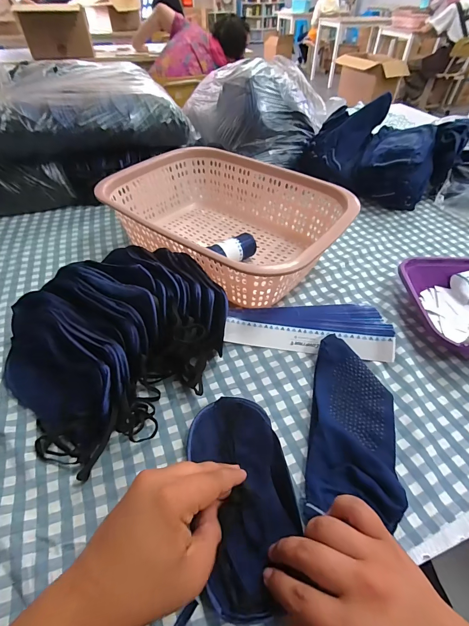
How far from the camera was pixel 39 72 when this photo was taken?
2.185 ft

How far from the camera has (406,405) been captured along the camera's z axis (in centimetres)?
35.4

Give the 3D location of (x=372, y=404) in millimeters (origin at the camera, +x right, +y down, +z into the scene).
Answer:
(153, 101, 349)

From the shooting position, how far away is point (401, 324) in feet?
1.452

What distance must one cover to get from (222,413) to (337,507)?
135 mm

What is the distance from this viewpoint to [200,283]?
0.378 meters

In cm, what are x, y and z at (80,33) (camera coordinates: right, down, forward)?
(-93.9, -171.1, 192.2)

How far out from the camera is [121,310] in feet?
1.162

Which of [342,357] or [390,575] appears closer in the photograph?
[390,575]

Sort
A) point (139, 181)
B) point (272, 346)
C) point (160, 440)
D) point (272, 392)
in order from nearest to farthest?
point (160, 440)
point (272, 392)
point (272, 346)
point (139, 181)

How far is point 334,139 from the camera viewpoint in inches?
27.01

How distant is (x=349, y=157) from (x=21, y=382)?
79.1 cm

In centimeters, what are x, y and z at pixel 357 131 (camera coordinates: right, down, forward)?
(28.2, -41.6, 71.9)

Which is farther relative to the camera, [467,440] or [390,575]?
[467,440]

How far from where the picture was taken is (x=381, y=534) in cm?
23.1

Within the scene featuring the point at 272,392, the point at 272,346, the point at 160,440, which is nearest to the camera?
the point at 160,440

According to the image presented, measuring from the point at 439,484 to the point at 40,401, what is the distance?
0.423m

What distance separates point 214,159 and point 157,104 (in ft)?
0.572

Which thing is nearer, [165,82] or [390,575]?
[390,575]

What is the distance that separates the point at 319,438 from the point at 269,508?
80 mm

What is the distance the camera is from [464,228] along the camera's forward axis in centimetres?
62.7

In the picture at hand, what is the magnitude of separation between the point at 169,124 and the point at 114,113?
109mm

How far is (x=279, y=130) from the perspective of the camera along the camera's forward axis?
2.202ft
